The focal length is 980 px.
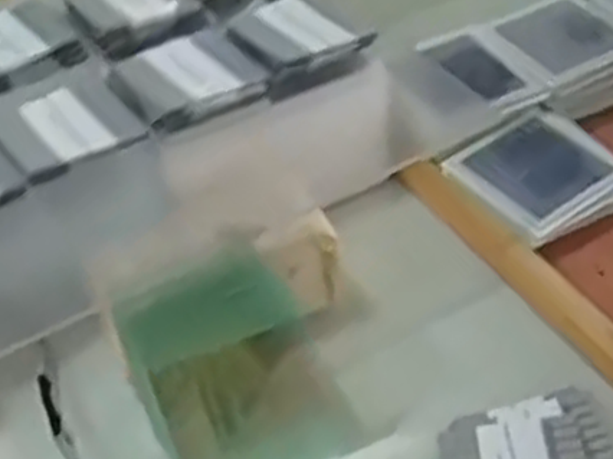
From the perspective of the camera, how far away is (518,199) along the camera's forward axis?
66.2cm

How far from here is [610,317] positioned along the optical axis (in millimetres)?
587

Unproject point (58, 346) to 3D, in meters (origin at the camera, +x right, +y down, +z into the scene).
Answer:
(-0.158, 0.074, 0.635)

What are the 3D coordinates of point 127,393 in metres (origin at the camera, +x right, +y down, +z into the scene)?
(-0.109, 0.100, 0.607)

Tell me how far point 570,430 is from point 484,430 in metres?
0.047

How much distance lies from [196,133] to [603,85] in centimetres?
31.7

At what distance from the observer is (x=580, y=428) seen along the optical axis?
537 mm

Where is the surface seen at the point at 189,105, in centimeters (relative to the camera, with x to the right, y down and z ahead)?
(-7.4, -7.9, 62.9)

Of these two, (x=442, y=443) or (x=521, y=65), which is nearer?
(x=442, y=443)

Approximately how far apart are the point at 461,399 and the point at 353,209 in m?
0.191

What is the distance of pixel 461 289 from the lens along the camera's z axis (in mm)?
656

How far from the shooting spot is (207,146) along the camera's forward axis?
65.4 cm

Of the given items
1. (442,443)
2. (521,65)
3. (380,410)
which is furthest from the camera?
(521,65)

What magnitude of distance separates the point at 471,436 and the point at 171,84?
0.298 metres

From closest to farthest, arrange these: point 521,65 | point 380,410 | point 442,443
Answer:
point 442,443
point 380,410
point 521,65

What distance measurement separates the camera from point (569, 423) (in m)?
0.539

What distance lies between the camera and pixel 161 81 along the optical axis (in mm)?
658

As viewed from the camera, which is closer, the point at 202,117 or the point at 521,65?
the point at 202,117

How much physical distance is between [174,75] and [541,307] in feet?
0.938

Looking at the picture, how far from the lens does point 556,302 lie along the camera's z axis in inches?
23.56

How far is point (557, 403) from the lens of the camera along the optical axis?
1.800ft

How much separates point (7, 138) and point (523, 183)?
0.341m
